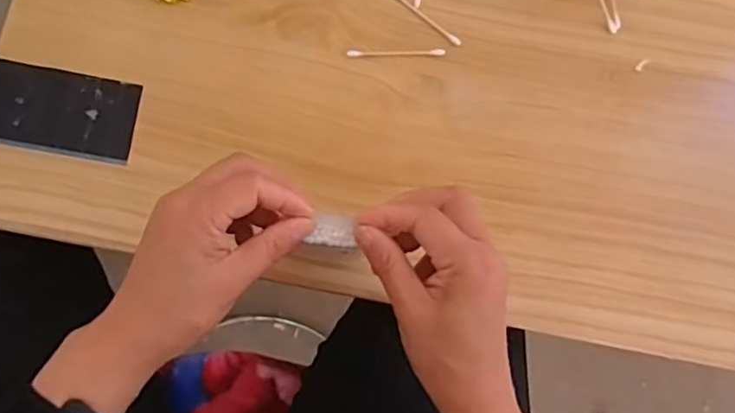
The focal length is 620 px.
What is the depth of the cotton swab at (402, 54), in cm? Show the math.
Edge pixels: (346, 55), (446, 52)
Real size ~ 7.3 cm
Apparent size = sqrt((446 - 346)**2 + (55 - 52)**2) = 100 px
Distance = focal length * real size / apparent size = 620 * 7.3 / 100 = 45.3 cm
